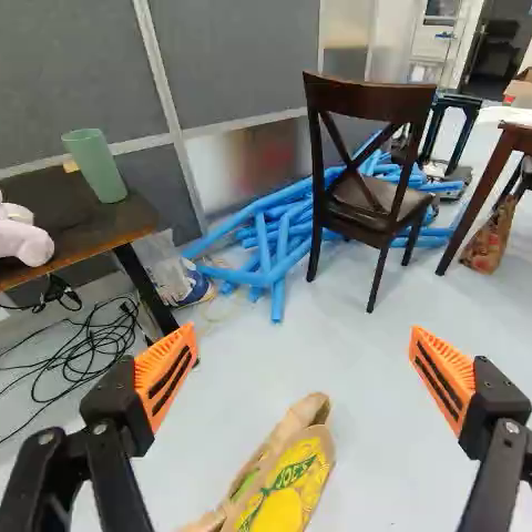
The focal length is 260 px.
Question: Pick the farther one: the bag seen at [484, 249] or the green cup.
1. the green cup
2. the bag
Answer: 2

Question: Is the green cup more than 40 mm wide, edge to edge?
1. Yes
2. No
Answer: 1

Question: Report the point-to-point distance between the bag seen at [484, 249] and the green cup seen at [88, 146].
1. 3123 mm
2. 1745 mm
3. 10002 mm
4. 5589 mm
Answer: 2

